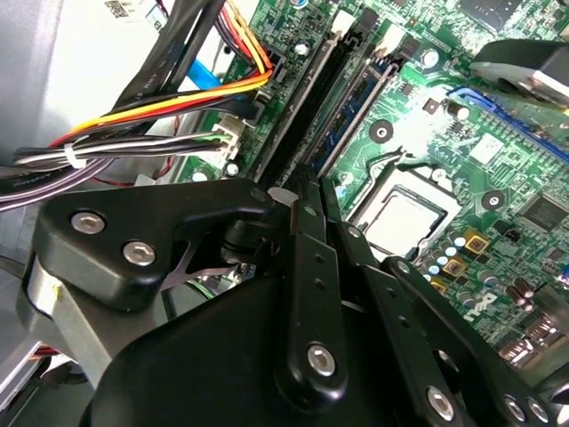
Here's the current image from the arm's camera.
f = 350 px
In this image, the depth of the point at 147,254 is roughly 7.4 centimetres.
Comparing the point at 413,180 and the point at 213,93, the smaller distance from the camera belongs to the point at 213,93.
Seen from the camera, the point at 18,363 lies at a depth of 12.3 centimetres.
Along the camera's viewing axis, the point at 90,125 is 12.8 centimetres out.
